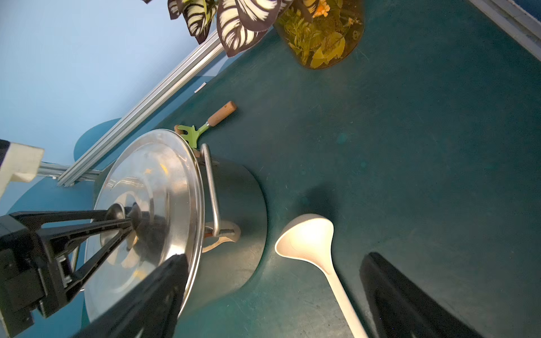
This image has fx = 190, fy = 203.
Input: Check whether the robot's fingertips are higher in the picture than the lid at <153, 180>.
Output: No
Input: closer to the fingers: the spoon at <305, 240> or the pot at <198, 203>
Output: The pot
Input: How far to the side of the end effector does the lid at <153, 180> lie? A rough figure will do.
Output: 6 inches to the left
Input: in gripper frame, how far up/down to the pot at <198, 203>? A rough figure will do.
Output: 2 inches down
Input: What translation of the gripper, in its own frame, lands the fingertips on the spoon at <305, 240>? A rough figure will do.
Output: 2 inches to the right, then 5 inches down, then 5 inches forward
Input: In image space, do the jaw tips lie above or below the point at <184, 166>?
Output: Below
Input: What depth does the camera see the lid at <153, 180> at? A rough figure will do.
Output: 10 inches
